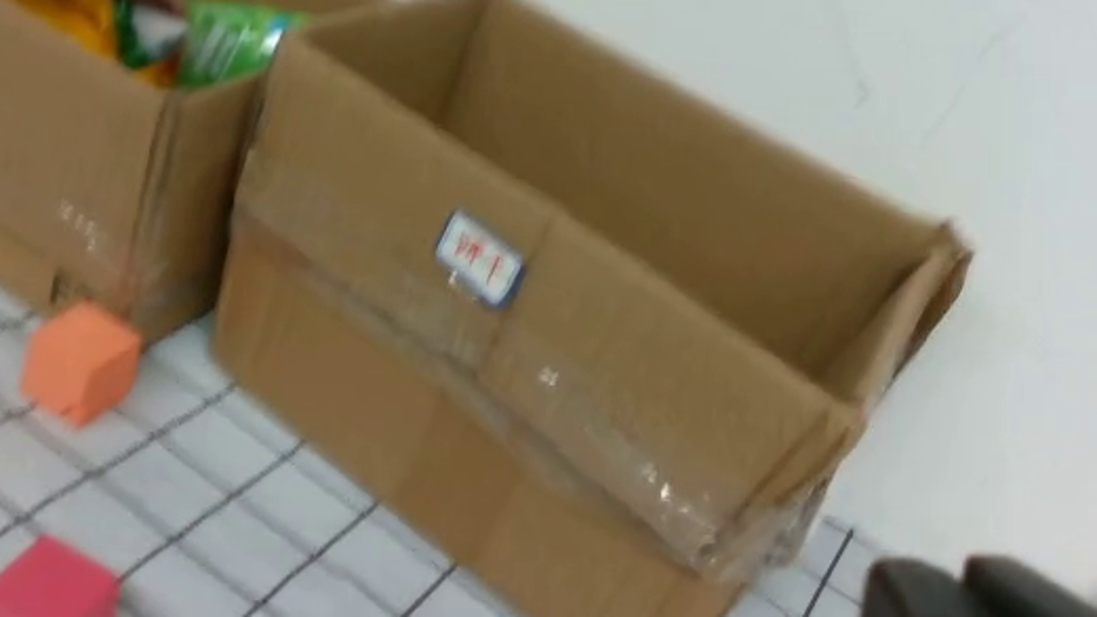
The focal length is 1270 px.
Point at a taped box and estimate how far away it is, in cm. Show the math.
Pixel: (575, 409)
Edge pixels: (252, 125), (825, 487)
Apparent size = sqrt((825 - 252)^2 + (487 - 125)^2) = 678 px
Real size: about 27.9 cm
Distance = focal length * real size / apparent size = 1270 * 27.9 / 678 = 52.3 cm
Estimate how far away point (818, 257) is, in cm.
61.5
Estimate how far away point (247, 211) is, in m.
0.57
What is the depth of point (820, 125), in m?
0.64
